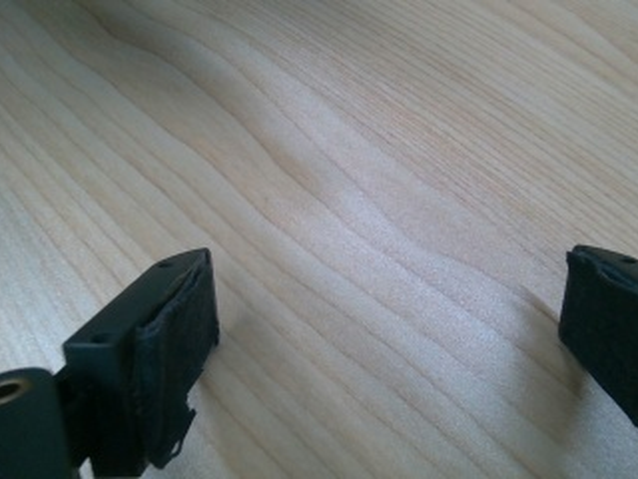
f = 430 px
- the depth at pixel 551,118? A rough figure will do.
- Maybe 13 cm.
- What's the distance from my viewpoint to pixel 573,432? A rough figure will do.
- Maybe 9 cm.
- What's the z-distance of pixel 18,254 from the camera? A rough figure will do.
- 12 cm from the camera.
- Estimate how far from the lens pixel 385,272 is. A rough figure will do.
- Approximately 11 cm.
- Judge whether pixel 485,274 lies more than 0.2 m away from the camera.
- no
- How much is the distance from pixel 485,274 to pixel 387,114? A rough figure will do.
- roughly 6 cm
